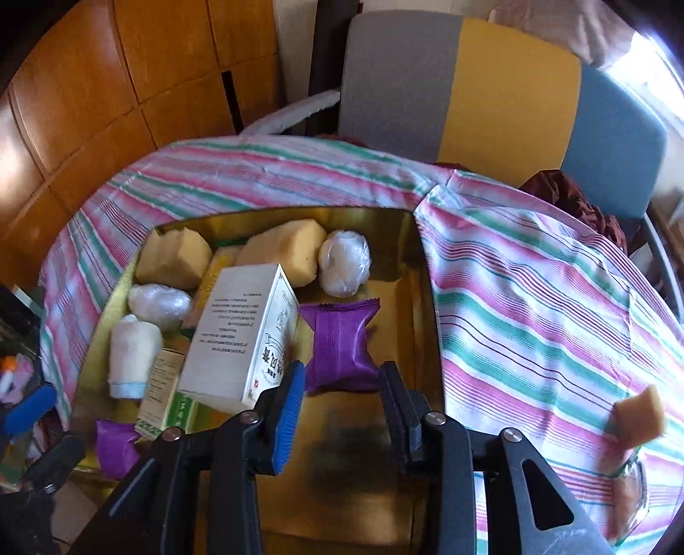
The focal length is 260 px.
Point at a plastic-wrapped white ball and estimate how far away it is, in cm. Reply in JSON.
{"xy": [344, 269], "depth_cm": 19.7}
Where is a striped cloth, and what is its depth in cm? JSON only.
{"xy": [535, 299], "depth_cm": 21.6}
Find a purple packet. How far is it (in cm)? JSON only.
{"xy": [340, 346], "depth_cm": 16.1}
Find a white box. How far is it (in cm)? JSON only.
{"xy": [242, 335], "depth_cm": 14.7}
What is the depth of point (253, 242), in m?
0.224
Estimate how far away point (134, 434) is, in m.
0.138
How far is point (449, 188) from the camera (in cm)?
34.8
